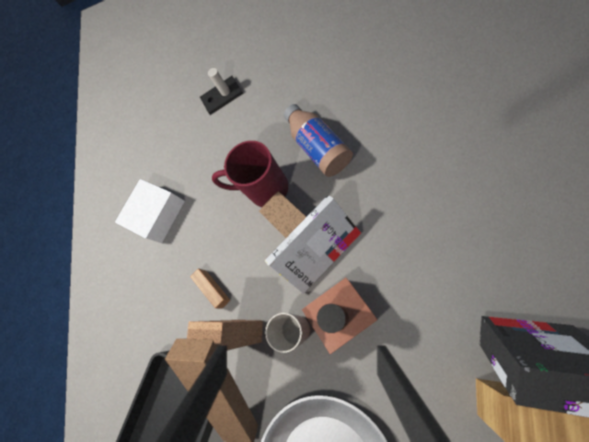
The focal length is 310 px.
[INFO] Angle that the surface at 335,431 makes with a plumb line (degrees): 90
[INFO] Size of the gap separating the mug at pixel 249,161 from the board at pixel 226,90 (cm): 16.7
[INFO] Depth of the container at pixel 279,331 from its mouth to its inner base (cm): 6.2
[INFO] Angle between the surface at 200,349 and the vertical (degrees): 51
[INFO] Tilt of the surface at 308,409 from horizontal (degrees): 21
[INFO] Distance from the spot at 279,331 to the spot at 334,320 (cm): 11.2
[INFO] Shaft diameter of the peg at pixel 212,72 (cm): 1.8
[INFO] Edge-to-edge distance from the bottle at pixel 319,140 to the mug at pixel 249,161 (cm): 4.7
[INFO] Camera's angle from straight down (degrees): 22
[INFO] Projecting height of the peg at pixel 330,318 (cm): 5.1
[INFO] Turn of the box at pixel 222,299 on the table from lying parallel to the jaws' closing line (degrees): 46
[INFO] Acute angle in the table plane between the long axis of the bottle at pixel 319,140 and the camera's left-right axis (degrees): 55
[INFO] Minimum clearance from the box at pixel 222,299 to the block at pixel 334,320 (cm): 12.2
